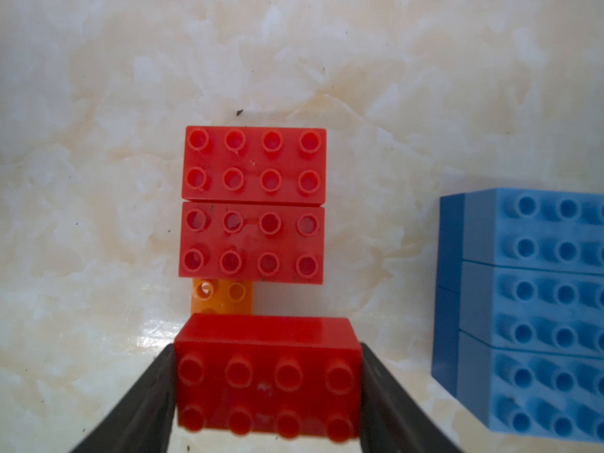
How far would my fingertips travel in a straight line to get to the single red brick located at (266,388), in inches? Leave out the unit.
0.6
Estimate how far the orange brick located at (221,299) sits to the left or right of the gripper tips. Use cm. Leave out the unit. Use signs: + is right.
-2.3
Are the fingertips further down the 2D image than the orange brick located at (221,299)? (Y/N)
Y
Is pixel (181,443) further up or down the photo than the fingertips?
down
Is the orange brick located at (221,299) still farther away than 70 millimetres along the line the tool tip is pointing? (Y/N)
N
